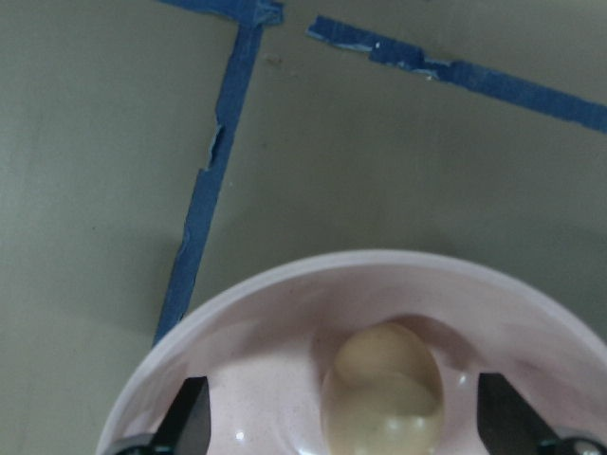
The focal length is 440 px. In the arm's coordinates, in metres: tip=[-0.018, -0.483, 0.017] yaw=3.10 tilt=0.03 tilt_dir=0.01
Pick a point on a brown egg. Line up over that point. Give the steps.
Brown egg: at (382, 389)
Going straight down, the gripper lands at: (340, 386)
Error right in the picture ≈ 0.014 m
Error up in the picture ≈ 0.007 m
Picture right, in the arm's axes = (cos(yaw), sin(yaw)) = (cos(3.10), sin(3.10)) = (-0.999, 0.042)
Picture up, in the arm's axes = (-sin(yaw), cos(yaw)) = (-0.042, -0.999)
Move = error right × picture right + error up × picture up = 0.014 × (-0.999, 0.042) + 0.007 × (-0.042, -0.999) = (-0.014, -0.006) m
New position = tip + move = (-0.018, -0.483) + (-0.014, -0.006) = (-0.032, -0.489) m
Length of the move = √((-0.014)² + (-0.006)²) = 0.015 m
Lined up before the move (within 0.02 m)? 0.015 < 0.02, so yes
